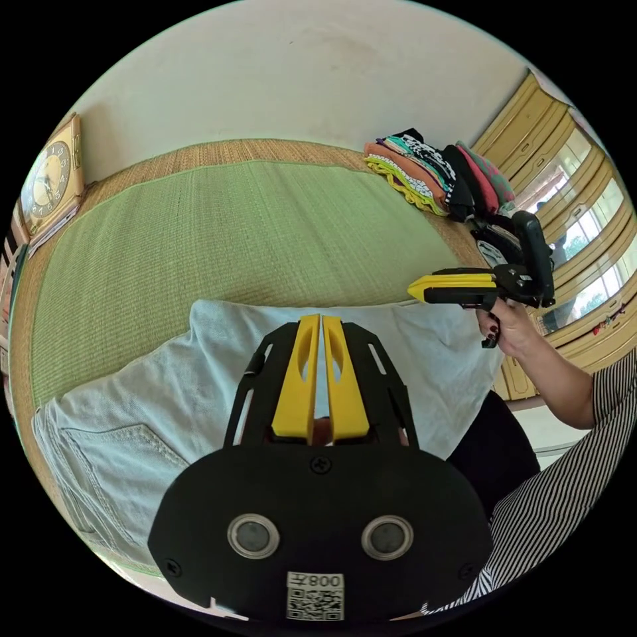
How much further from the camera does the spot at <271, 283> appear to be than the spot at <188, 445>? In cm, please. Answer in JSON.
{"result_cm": 14.8}
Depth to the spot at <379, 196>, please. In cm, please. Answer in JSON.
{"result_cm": 54.8}
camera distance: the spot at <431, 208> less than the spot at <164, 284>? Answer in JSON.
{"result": false}
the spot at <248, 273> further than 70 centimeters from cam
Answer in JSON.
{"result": false}
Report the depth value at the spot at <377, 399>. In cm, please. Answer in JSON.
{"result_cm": 7.1}
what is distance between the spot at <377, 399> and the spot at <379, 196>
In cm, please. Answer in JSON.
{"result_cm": 70.4}
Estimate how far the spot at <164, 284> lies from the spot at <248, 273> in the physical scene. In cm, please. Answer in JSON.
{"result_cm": 15.6}
